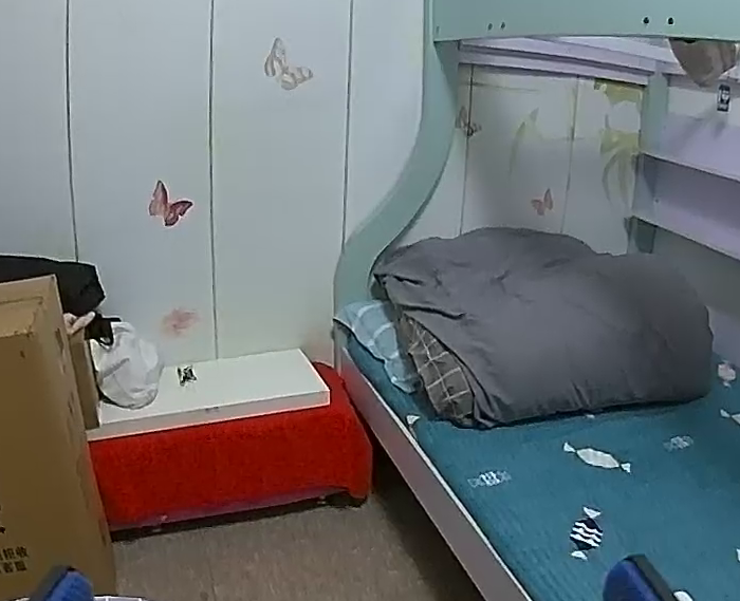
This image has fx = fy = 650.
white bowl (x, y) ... Not found.
